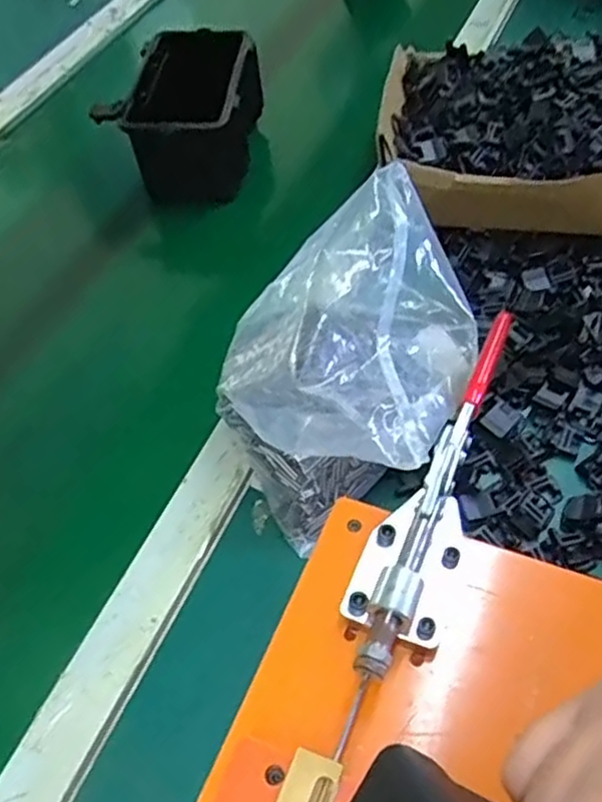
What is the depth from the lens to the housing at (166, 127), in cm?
67.5
